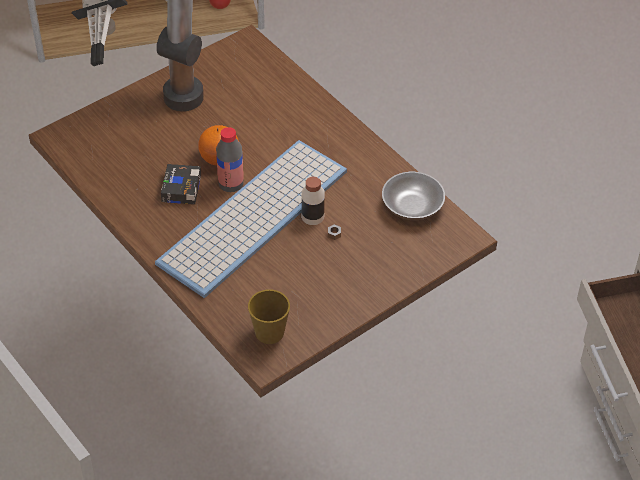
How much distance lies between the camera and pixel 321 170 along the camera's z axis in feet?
9.558

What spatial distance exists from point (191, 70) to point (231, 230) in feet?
1.318

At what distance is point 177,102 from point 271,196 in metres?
0.329

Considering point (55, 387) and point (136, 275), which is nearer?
point (55, 387)

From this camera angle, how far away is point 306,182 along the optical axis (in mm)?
2775

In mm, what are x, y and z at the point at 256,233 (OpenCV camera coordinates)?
(-125, -13, 2803)

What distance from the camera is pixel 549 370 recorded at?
146.61 inches

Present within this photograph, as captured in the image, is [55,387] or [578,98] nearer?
[55,387]

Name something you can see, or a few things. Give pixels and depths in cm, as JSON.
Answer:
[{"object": "keyboard", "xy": [247, 219], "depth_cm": 282.3}]

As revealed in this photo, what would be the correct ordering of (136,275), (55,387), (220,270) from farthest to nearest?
(136,275) > (55,387) > (220,270)

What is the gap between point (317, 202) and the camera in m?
2.790

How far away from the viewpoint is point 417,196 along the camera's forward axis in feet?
9.469

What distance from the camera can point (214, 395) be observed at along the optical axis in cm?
366.2

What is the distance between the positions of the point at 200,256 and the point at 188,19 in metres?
0.502

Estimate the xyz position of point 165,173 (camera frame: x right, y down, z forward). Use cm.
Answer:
(-31.4, -13.5, 288.8)

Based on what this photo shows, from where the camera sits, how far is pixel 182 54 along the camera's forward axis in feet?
9.596

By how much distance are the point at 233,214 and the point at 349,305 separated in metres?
0.315

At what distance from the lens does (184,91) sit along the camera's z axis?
3.024m
